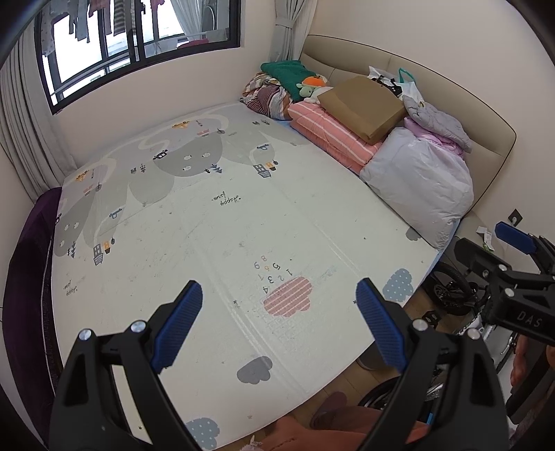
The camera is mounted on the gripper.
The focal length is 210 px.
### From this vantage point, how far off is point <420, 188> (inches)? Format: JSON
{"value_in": 27.7}

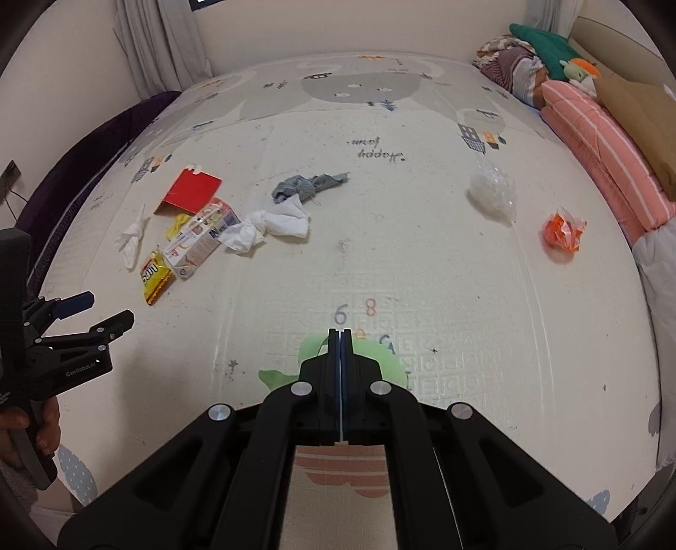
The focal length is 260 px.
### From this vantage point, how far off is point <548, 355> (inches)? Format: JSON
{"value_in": 9.2}

